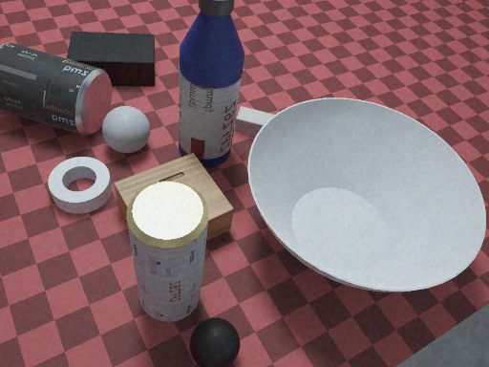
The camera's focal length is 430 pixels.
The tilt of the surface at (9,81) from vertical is 41 deg.
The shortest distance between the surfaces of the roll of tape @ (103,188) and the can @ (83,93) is 3.0 cm.
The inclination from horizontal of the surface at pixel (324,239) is 0 deg.
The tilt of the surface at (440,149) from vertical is 21 deg.
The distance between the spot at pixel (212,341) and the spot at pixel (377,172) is 25.6 cm.
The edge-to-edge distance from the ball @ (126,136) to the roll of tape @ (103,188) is 2.2 cm.
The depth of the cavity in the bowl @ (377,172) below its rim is 8.1 cm.
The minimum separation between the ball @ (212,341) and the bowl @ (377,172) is 7.4 cm.
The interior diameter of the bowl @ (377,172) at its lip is 21.0 cm.
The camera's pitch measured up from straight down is 39 deg.
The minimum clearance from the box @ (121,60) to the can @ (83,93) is 1.5 cm.
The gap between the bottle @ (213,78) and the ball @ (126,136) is 3.1 cm.
